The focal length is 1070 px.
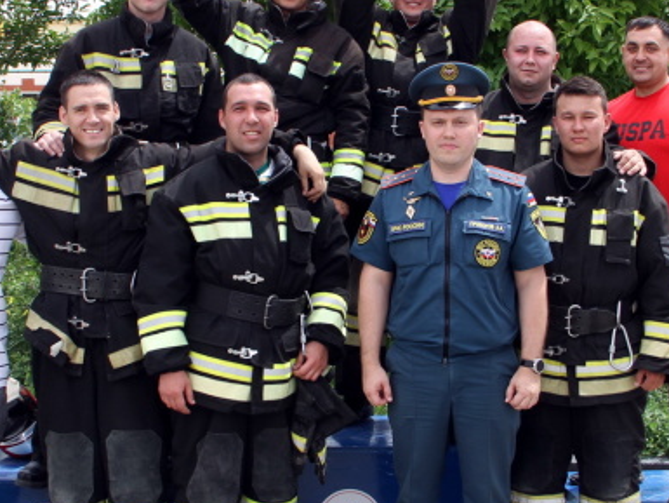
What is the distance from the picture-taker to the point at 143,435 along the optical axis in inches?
165

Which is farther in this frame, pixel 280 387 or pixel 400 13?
pixel 400 13

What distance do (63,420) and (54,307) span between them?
446 millimetres

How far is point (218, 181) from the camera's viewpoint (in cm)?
406

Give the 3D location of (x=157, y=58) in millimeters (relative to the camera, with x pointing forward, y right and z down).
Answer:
(4666, -773, -842)

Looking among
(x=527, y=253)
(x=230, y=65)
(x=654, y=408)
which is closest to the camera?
(x=527, y=253)

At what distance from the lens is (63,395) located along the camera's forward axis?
4.17 m

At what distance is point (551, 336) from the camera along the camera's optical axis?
4215 millimetres

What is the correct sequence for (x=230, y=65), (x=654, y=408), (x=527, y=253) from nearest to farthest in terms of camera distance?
(x=527, y=253) → (x=230, y=65) → (x=654, y=408)

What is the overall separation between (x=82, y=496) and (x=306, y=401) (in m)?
0.95

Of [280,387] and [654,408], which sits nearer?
[280,387]

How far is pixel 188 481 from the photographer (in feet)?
13.5

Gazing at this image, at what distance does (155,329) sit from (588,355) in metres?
1.66

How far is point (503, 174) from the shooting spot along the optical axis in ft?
13.5

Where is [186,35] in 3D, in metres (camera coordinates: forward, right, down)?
(4.73, -0.65, -0.95)

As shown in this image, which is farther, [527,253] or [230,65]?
[230,65]

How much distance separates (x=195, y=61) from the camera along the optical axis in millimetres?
4725

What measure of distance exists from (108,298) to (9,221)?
49 centimetres

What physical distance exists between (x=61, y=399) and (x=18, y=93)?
7.60 m

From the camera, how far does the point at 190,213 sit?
4.01 m

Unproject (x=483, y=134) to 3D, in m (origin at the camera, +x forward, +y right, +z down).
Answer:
(4.70, 0.65, -0.51)

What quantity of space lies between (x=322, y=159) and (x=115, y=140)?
103cm

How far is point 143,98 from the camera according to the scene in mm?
4656
